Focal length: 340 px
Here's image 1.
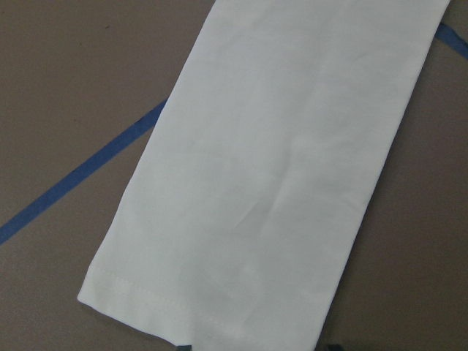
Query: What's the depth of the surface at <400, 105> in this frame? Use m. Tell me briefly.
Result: Approximately 0.179 m.
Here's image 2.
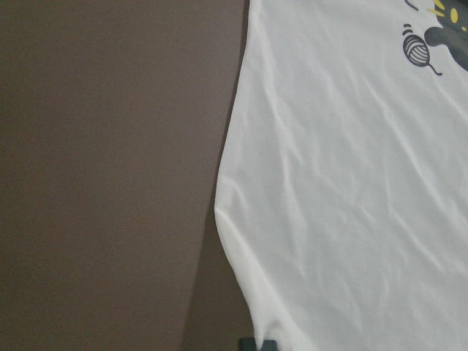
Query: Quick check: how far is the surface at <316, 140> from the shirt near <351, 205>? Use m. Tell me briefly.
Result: My estimate is 0.051 m.
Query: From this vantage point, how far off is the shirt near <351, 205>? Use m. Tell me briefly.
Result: The shirt near <351, 205> sits about 0.235 m away.
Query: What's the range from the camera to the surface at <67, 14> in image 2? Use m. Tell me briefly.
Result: It's roughly 0.204 m from the lens.
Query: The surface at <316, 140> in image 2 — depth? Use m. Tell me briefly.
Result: 0.240 m.
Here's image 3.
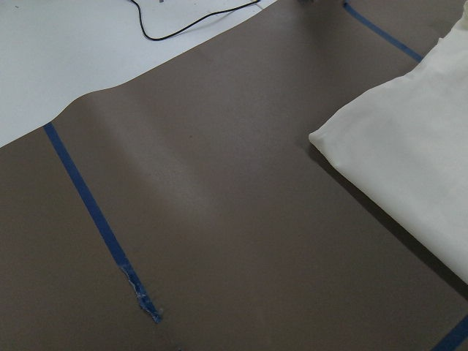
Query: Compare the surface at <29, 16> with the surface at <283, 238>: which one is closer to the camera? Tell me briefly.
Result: Should be the surface at <283, 238>.
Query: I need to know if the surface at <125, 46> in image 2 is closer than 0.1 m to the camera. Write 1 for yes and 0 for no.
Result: 0
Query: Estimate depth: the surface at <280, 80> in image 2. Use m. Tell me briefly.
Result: The camera is 0.243 m from the surface at <280, 80> in image 2.
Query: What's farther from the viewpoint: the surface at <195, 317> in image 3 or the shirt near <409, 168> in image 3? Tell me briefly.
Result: The more distant is the shirt near <409, 168> in image 3.
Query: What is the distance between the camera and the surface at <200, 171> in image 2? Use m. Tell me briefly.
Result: Estimated at 0.206 m.
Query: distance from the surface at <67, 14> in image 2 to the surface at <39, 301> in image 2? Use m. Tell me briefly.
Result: approx 0.163 m
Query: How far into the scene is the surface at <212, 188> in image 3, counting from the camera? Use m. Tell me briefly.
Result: 0.335 m from the camera.
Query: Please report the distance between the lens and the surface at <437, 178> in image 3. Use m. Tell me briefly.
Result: Depth: 0.320 m.
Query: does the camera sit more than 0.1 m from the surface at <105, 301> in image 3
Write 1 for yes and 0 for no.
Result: 1
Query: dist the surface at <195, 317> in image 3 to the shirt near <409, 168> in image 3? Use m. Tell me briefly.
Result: My estimate is 0.239 m.
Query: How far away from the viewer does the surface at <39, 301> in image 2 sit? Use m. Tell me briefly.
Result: It's about 0.162 m away.
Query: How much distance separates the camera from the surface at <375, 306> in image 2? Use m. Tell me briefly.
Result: Somewhere near 0.221 m.
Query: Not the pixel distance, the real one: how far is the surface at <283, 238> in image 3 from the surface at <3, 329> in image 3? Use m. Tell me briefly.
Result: It's about 0.247 m.
